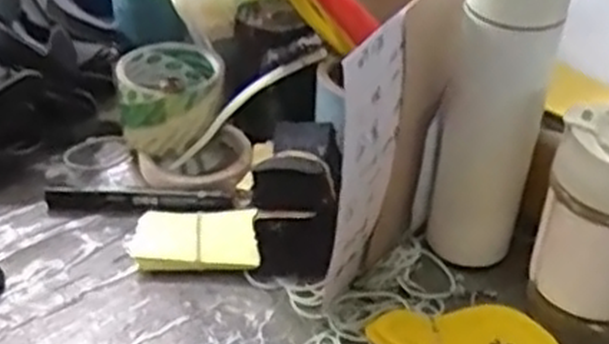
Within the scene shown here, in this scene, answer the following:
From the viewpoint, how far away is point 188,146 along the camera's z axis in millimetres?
693

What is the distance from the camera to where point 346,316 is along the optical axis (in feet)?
1.86

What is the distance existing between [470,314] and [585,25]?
27.1cm

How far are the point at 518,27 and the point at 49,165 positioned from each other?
15.85 inches

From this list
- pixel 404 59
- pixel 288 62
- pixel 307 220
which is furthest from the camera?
pixel 288 62

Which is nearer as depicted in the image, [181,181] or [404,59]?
[404,59]

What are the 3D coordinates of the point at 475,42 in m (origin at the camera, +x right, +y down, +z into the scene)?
(0.107, -0.081, 0.522)

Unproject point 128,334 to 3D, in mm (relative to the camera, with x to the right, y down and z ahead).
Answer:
(-117, 108, 563)

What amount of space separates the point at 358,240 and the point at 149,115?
0.22 metres

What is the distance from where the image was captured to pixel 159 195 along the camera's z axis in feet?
2.18

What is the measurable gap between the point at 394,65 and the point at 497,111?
0.283 feet

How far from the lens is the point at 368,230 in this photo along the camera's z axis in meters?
0.57

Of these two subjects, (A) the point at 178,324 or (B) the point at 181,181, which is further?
(B) the point at 181,181

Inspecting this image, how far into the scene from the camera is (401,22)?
1.641 feet

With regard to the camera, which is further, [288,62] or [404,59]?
[288,62]

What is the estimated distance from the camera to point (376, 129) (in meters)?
0.51

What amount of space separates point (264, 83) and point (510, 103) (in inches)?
8.34

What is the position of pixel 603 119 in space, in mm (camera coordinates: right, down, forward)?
(182, -32, 505)

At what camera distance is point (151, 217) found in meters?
0.65

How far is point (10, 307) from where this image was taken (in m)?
0.57

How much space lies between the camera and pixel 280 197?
0.57m

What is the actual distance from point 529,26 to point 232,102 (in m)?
0.26

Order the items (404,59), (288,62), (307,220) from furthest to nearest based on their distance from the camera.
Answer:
(288,62) > (307,220) > (404,59)
